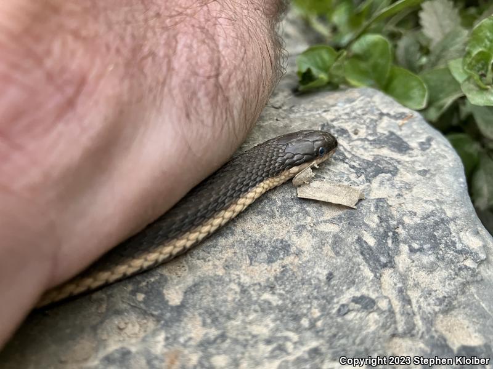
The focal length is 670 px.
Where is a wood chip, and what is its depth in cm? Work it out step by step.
Pixel: (331, 192)
Opposite edges: (297, 188), (364, 197)
Size in pixels = sqrt((364 - 297)**2 + (197 - 188)**2) = 68 px
Actual size ~ 2.1 cm
Distance = focal length * actual size / size in pixels = 670 * 2.1 / 68 = 20.7 cm
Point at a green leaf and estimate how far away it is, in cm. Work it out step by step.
Pixel: (369, 61)
Opposite edges: (360, 85), (379, 34)
Size in pixels = sqrt((379 - 360)**2 + (85 - 34)**2) = 54 px
Actual size ~ 2.2 cm
Distance = focal length * actual size / size in pixels = 670 * 2.2 / 54 = 27.3 cm
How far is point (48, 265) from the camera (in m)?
0.172
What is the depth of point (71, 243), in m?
0.174
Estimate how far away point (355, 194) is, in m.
0.212
